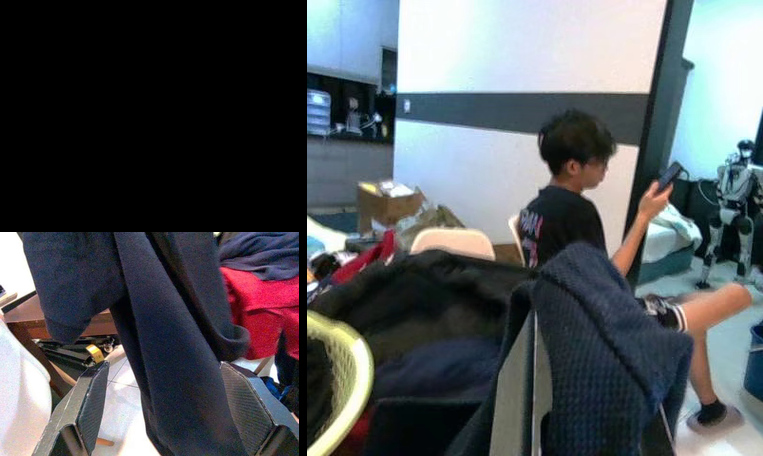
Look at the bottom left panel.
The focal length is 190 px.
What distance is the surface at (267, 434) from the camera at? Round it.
It's about 0.07 meters away.
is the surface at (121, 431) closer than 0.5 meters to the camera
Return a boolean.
false
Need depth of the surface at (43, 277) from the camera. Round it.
Roughly 0.13 meters from the viewpoint.
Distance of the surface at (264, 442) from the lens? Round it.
I'd say 0.07 meters.
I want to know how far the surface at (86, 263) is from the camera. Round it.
0.13 meters, roughly.
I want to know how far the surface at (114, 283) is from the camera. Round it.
About 0.14 meters from the camera.
